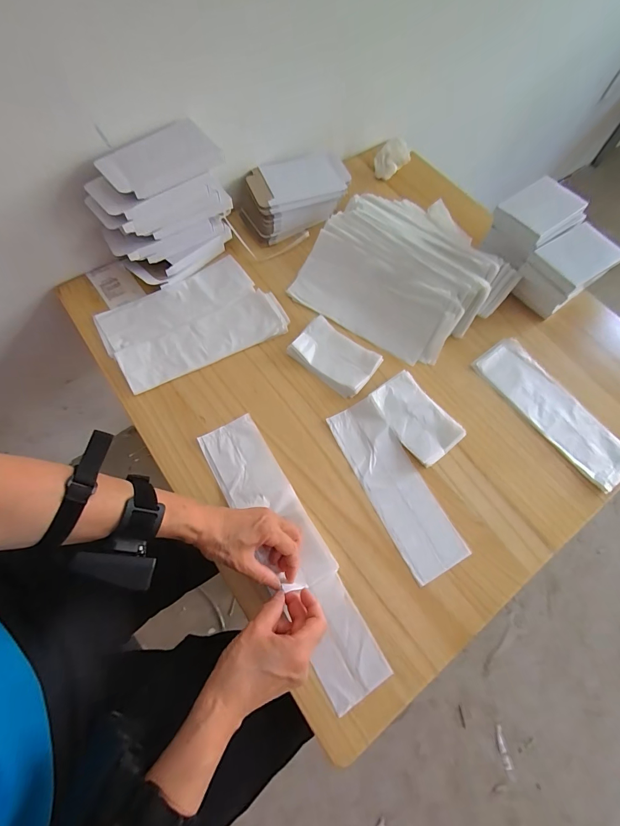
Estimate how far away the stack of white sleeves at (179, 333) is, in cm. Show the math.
Edges: (118, 365), (273, 295)
Real span ≈ 27.7 cm
Span in the image = sqrt((273 - 118)^2 + (365 - 295)^2) = 170 px
Focal length ≈ 350 px
Distance = focal length * real span / span in the image = 350 * 27.7 / 170 = 57.0 cm
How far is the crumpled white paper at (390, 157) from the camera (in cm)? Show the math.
Edges: (374, 173), (406, 143)
Real span ≈ 8.9 cm
Span in the image = sqrt((406 - 374)^2 + (173 - 143)^2) = 44 px
Distance = focal length * real span / span in the image = 350 * 8.9 / 44 = 70.8 cm
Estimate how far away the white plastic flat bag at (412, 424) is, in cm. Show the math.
Edges: (381, 385), (448, 452)
Real span ≈ 14.0 cm
Span in the image = sqrt((448 - 381)^2 + (452 - 385)^2) = 95 px
Distance = focal length * real span / span in the image = 350 * 14.0 / 95 = 51.6 cm
